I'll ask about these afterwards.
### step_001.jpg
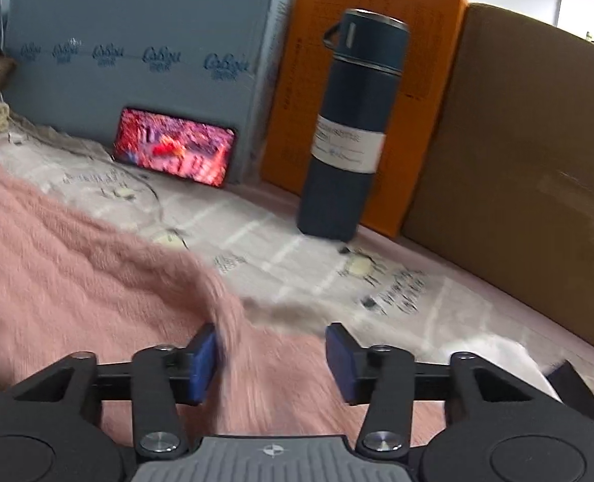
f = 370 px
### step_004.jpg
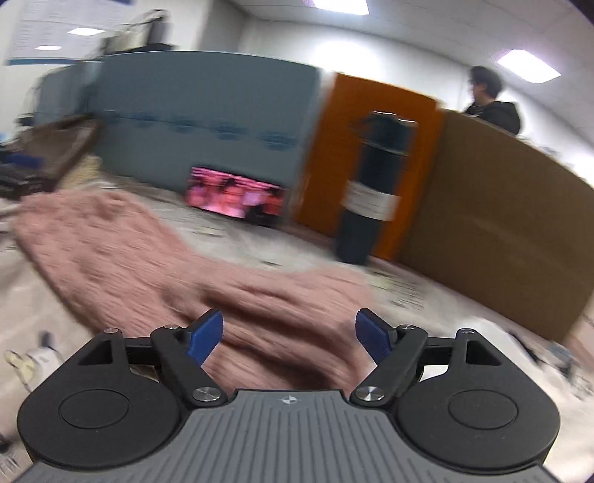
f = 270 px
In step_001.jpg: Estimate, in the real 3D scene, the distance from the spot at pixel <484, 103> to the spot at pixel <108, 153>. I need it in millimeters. ~450 mm
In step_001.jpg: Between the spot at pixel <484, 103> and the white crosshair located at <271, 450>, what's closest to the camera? the white crosshair located at <271, 450>
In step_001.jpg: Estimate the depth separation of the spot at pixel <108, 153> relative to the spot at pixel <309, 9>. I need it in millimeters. ~85 mm
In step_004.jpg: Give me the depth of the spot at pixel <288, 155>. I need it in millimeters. ~430 mm
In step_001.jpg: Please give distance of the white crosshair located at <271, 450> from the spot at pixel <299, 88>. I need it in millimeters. ~401 mm
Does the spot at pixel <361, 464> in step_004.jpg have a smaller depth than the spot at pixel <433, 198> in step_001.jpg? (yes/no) yes
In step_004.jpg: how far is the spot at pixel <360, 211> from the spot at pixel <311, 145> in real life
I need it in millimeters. ~149 mm
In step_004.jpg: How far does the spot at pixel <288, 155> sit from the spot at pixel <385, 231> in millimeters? ~200 mm
